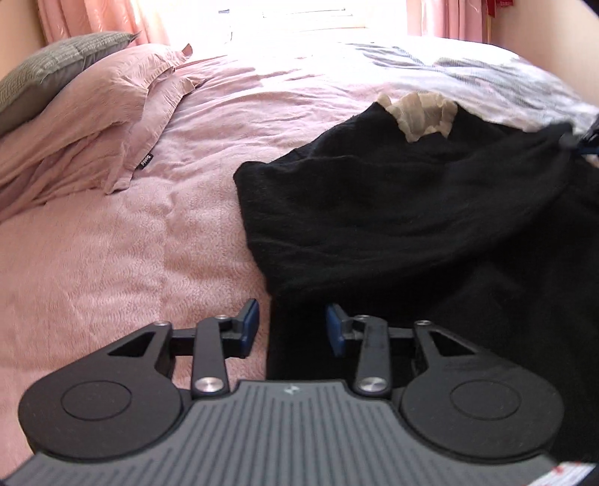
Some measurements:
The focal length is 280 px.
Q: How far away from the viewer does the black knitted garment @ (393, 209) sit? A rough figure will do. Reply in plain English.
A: The black knitted garment @ (393, 209) sits about 23 cm away.
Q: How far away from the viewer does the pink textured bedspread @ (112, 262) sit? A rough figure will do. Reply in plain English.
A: The pink textured bedspread @ (112, 262) sits about 24 cm away.
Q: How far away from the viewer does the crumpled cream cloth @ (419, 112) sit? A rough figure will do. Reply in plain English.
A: The crumpled cream cloth @ (419, 112) sits about 30 cm away.
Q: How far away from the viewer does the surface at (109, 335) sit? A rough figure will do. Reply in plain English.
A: The surface at (109, 335) sits about 19 cm away.
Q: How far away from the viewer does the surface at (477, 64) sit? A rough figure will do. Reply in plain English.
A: The surface at (477, 64) sits about 55 cm away.
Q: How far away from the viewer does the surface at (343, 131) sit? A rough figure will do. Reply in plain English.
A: The surface at (343, 131) sits about 28 cm away.
